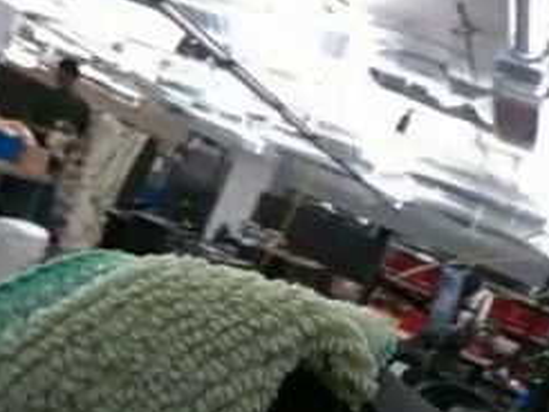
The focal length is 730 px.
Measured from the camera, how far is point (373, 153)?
5802 mm

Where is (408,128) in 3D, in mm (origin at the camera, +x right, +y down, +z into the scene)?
(1053, -591, 5760)

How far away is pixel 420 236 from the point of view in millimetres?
5685

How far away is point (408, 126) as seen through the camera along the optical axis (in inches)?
226.80

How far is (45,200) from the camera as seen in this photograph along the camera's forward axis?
19.386ft

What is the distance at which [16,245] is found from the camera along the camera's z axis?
5.400m

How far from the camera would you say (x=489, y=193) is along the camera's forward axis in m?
5.571

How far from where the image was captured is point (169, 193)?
6056 millimetres

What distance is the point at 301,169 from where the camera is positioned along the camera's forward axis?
19.733 feet

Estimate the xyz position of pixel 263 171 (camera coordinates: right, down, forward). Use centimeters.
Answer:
(-9.1, -27.2, 606.5)
